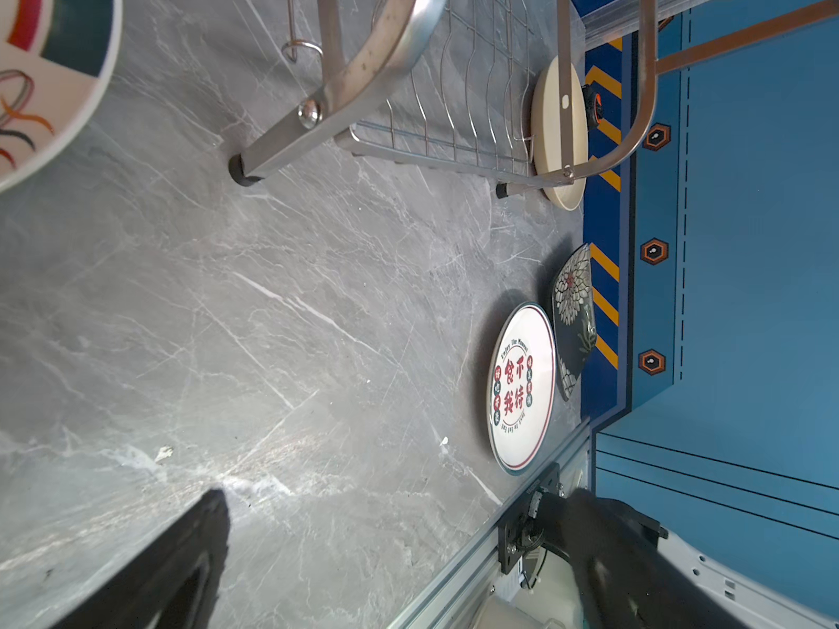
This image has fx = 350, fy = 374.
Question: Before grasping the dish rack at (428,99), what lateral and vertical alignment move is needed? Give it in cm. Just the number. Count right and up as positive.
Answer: +3.0, +10.3

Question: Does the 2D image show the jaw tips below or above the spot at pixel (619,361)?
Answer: below

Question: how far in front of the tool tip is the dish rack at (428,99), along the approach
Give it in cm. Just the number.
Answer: 30.1

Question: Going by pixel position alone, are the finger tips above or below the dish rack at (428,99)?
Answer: below

